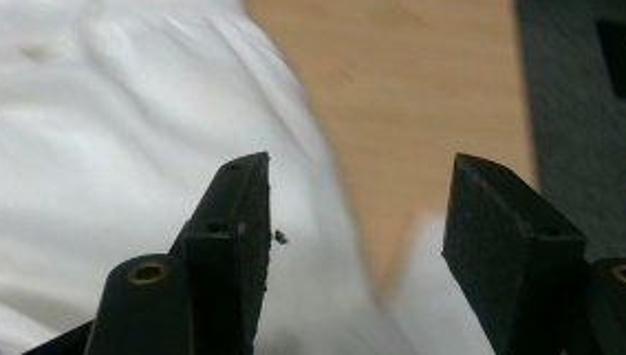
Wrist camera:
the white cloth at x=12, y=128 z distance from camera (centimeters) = 26
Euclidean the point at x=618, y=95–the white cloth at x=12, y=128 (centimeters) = 119
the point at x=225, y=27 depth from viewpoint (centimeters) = 31
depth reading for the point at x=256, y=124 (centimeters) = 27
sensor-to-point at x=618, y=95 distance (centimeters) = 108
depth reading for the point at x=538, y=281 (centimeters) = 7
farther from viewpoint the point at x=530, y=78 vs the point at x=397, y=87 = point at x=530, y=78
